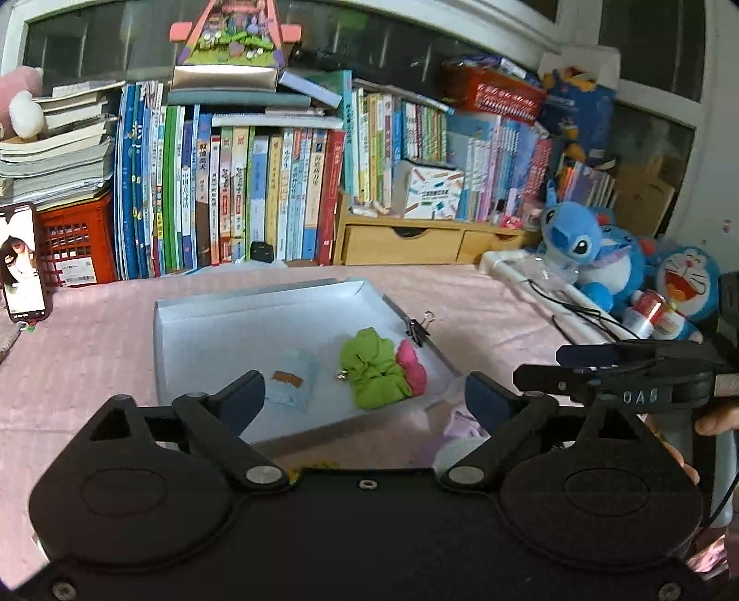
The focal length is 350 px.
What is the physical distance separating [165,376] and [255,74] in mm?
418

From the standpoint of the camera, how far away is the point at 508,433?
0.238 ft

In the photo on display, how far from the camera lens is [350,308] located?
46.9 cm

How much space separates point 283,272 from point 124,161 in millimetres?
303

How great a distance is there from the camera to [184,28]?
362 mm

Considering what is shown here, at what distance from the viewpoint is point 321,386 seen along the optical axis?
0.331 m

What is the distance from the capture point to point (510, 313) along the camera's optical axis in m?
0.540

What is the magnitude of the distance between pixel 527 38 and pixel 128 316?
99.4 centimetres

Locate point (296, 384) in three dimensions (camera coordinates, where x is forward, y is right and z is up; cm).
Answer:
(31.8, -6.8, -8.9)

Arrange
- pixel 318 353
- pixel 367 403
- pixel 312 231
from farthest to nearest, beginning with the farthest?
pixel 312 231, pixel 318 353, pixel 367 403

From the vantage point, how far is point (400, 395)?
31.3 centimetres

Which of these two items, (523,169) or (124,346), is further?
(523,169)

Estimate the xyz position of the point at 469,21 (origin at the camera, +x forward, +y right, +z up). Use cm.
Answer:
(57.6, 22.8, 60.7)

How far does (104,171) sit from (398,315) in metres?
0.437

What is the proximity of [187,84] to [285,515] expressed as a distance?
519mm

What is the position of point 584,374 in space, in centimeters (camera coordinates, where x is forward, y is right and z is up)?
(16.5, 12.4, -4.7)

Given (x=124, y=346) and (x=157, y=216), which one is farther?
(x=157, y=216)

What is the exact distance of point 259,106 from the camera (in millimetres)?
430

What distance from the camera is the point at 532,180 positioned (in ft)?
2.270

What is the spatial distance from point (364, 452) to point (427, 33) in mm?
820

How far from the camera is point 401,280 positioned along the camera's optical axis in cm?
57.6

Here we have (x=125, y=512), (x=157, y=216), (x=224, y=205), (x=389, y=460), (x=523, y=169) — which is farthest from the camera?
(x=523, y=169)

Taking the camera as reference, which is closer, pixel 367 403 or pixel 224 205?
pixel 367 403
